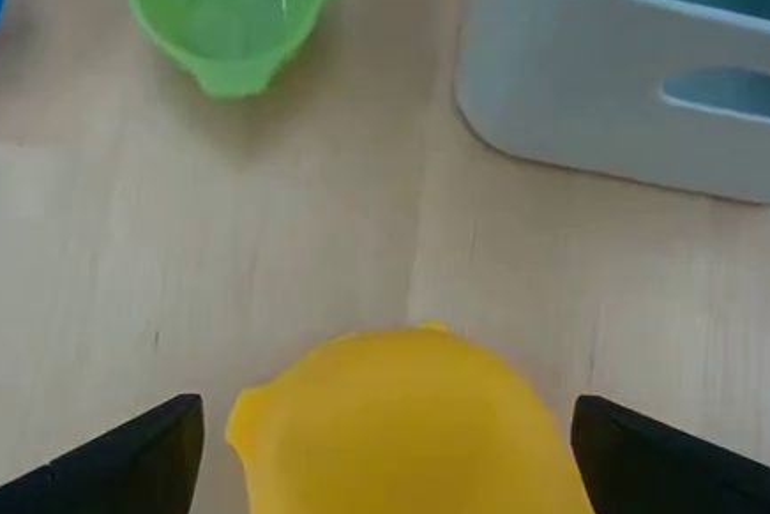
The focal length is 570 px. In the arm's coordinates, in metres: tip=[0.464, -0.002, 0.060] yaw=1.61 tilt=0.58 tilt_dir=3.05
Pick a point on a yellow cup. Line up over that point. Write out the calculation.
Yellow cup: pixel (407, 470)
Going straight down, the gripper lands at: (373, 419)
Gap right in the picture ≈ 0.007 m
Gap up in the picture ≈ -0.011 m
Picture right, in the arm's axes = (cos(yaw), sin(yaw)) = (cos(1.61), sin(1.61)) = (-0.039, 0.999)
Picture up, in the arm's axes = (-sin(yaw), cos(yaw)) = (-0.999, -0.039)
Move = gap right × picture right + gap up × picture up = 0.007 × (-0.039, 0.999) + (-0.011) × (-0.999, -0.039) = (0.011, 0.007) m
Goal = tip + move = (0.464, -0.002) + (0.011, 0.007) = (0.475, 0.005) m
Length of the move = √(0.011² + 0.007²) = 0.013 m
Lined up to begin with (within 0.02 m)? 0.013 < 0.02, so yes
